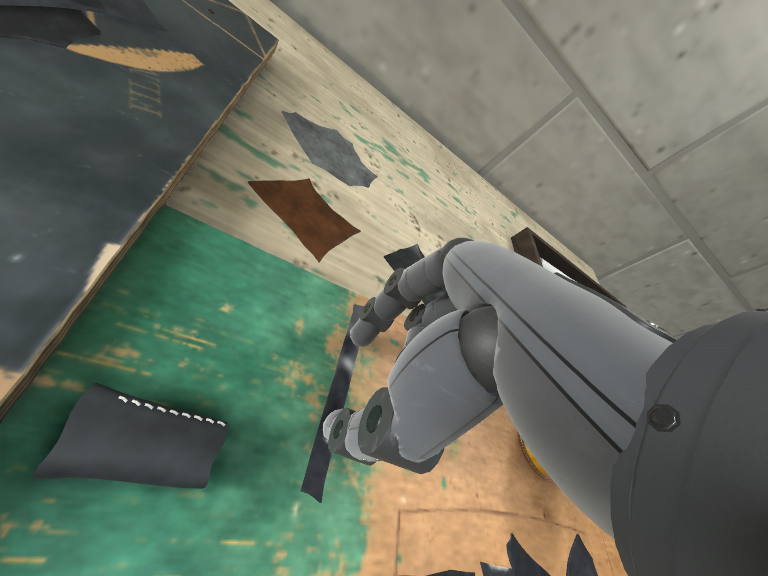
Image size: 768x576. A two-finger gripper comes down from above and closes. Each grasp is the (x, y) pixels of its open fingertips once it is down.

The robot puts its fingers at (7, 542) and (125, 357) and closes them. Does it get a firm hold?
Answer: Yes

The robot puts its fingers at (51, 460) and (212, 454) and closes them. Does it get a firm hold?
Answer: No

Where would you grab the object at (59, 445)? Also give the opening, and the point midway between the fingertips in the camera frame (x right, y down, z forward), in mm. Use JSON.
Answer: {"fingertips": [[108, 525], [176, 380]], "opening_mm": 48, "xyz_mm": [-88, 58, 118]}

